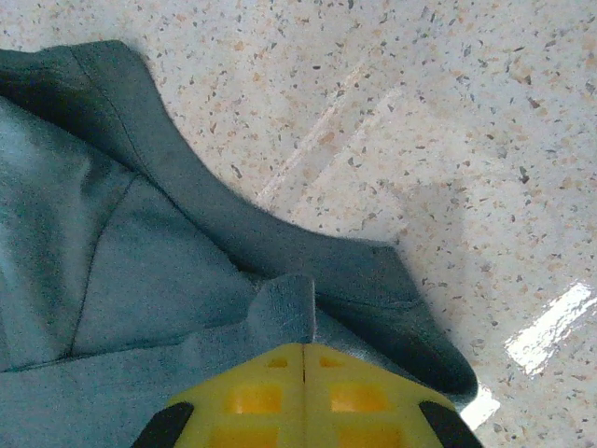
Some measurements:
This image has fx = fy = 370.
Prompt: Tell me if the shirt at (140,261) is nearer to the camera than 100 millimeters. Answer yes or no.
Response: No.

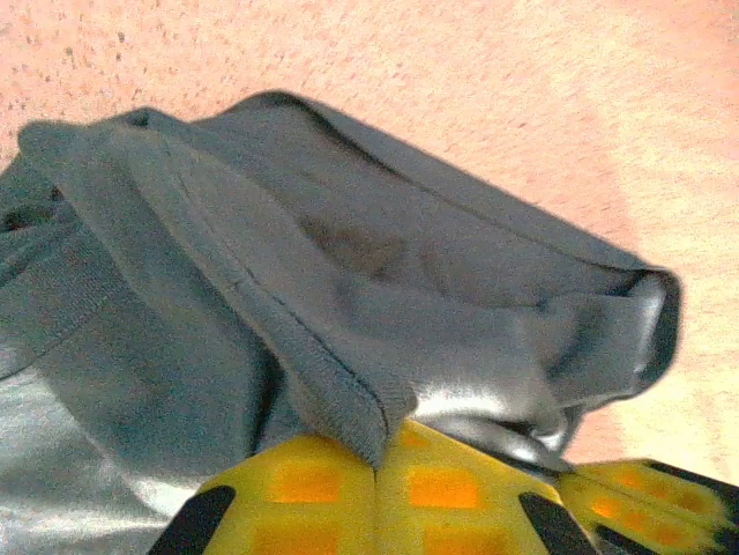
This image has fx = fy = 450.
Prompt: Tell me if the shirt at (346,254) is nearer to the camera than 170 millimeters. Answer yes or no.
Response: No.

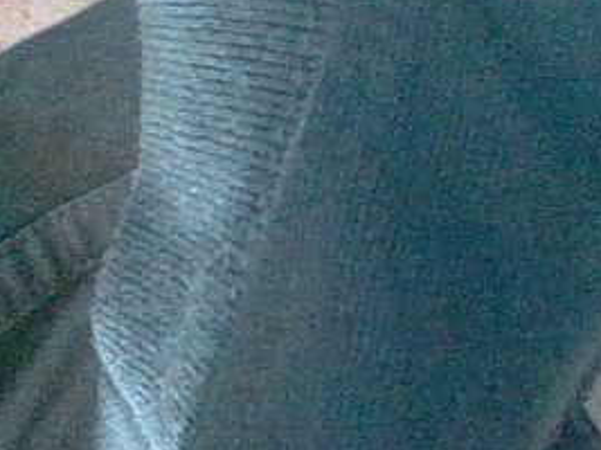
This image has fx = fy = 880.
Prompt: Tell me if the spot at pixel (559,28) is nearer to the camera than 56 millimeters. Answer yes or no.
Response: No.

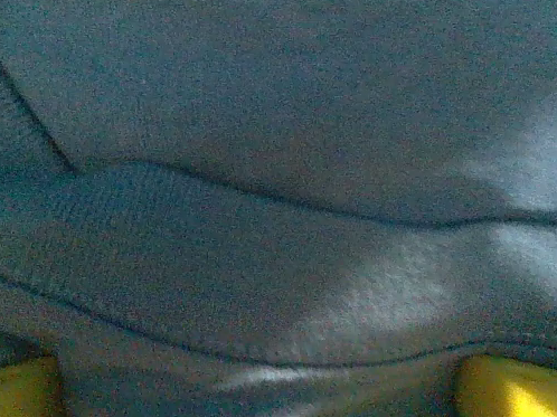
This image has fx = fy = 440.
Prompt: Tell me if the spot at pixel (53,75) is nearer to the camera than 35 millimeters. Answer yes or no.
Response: No.

